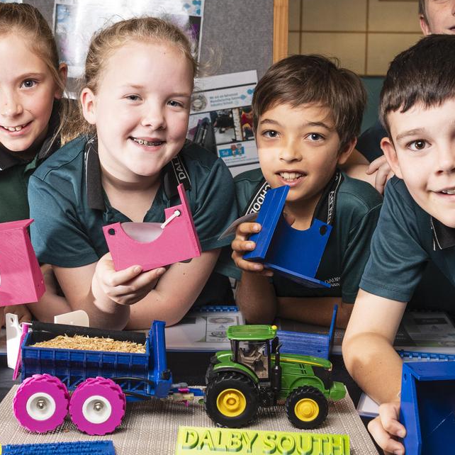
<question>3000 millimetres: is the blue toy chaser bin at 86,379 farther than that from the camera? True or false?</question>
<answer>False</answer>
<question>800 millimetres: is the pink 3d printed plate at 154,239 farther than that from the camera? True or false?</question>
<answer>True</answer>
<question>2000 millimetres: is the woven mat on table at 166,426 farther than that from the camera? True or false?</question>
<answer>False</answer>
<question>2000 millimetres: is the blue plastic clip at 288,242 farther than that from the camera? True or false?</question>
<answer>False</answer>
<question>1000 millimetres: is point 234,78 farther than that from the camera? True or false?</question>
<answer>True</answer>
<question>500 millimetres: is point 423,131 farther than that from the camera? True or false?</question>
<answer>True</answer>
